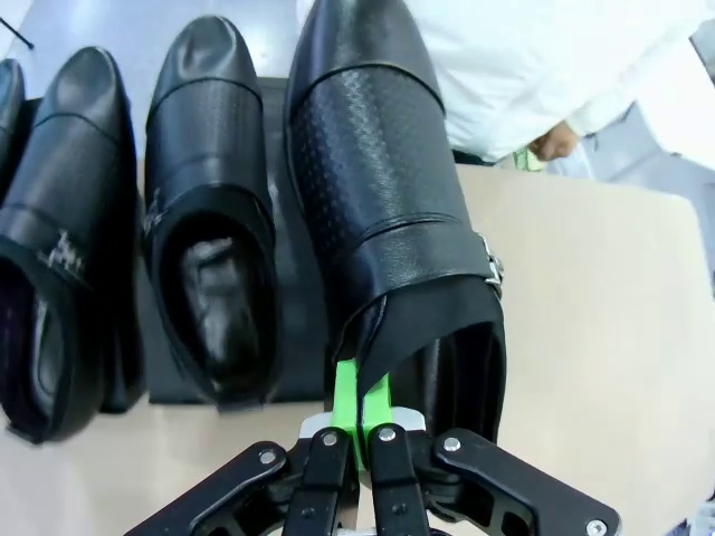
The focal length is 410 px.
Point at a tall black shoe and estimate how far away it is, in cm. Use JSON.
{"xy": [406, 265], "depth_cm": 12.3}
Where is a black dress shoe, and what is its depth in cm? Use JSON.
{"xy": [70, 357], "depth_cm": 19.0}
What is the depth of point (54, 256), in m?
0.183
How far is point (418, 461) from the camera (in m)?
0.098
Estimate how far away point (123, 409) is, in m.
0.266
